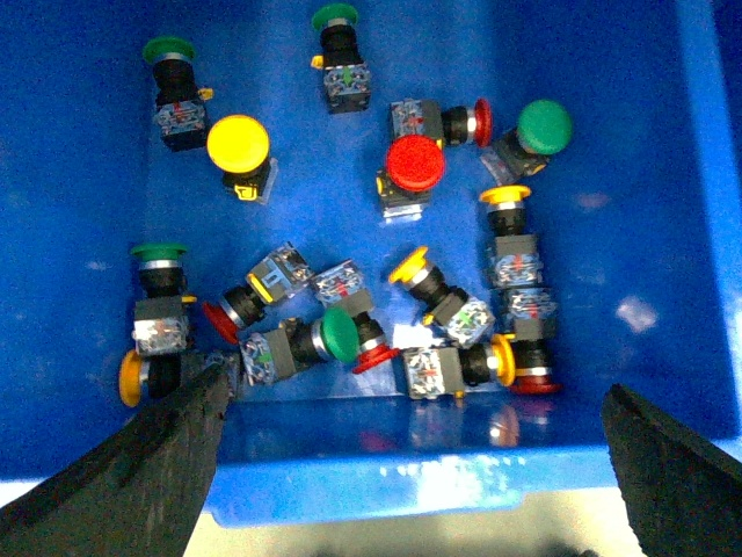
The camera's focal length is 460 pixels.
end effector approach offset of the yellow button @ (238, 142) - 0.221 m
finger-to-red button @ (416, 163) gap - 0.220 m
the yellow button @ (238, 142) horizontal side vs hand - Left
